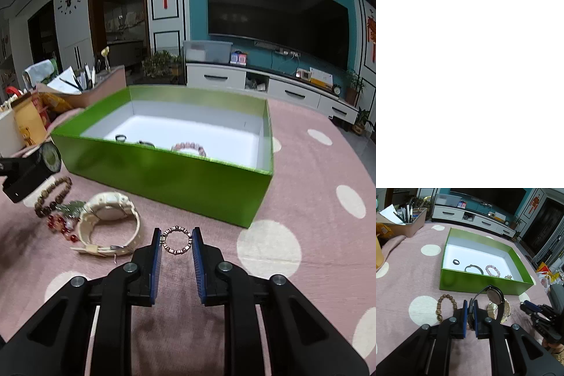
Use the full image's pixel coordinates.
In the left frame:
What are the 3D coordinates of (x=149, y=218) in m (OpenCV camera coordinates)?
(-0.040, 0.033, 0.183)

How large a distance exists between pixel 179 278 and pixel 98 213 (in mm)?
98

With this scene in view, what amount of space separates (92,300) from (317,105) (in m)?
2.142

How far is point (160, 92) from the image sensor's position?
0.306m

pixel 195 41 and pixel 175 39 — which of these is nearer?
pixel 195 41

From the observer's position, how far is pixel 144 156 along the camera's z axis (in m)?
0.152

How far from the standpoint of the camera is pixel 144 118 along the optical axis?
35.1cm

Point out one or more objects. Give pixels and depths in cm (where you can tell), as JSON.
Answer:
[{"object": "dark television", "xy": [276, 22]}, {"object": "long white drawer cabinet", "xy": [267, 81], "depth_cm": 141.5}, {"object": "teal wall", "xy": [197, 31]}]

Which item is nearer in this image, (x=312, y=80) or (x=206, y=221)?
(x=206, y=221)

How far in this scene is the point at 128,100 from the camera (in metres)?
0.330

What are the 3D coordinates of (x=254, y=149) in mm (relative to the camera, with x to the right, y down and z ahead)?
(107, -61, 268)

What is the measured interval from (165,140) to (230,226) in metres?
0.180

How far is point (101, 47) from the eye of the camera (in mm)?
1759

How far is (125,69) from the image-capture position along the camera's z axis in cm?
275.2

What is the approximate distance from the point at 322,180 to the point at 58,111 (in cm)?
65.8

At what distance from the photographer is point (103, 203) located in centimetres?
14.8

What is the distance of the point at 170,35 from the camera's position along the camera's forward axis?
4.832ft

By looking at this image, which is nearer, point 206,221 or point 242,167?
point 242,167
